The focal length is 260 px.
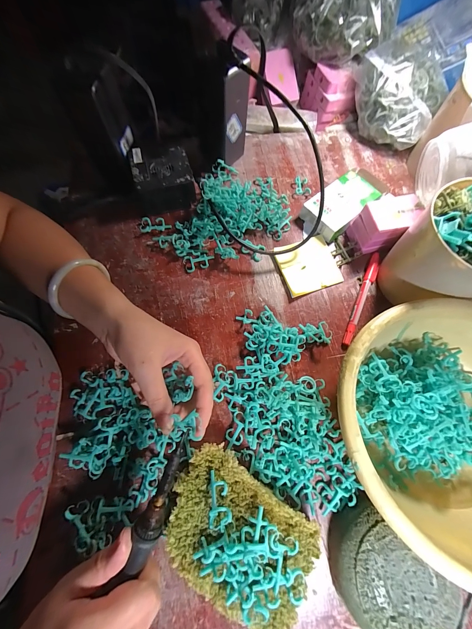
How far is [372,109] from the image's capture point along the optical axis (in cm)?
38.4

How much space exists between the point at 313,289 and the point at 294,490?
227 mm

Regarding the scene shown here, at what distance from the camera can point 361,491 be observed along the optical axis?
0.265m

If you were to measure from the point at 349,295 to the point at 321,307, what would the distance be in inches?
1.69

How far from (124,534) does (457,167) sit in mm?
458

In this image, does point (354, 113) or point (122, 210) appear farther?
point (354, 113)

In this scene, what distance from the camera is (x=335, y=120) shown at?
43.6 cm

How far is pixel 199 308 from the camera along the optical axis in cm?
33.1

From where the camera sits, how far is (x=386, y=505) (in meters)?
0.199

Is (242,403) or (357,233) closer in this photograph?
(242,403)

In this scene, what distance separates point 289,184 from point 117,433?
40.8 centimetres

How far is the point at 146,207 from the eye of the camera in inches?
14.13

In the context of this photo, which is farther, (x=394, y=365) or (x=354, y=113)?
(x=354, y=113)

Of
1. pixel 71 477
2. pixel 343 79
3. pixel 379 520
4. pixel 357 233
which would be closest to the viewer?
pixel 379 520

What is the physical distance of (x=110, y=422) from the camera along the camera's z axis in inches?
10.81

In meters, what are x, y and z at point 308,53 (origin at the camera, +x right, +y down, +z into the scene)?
(0.117, -0.422, 0.406)

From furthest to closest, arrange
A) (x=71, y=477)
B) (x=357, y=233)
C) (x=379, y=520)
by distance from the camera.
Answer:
(x=357, y=233) > (x=71, y=477) > (x=379, y=520)

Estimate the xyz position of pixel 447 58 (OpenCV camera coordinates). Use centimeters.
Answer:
(32.3, -39.0, 38.2)

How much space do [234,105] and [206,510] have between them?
1.466ft

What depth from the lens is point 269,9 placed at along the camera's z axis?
415 mm

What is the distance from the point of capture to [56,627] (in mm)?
178

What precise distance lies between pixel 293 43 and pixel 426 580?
0.729 m

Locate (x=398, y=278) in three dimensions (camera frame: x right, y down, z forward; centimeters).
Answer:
(19.5, -4.4, 30.6)
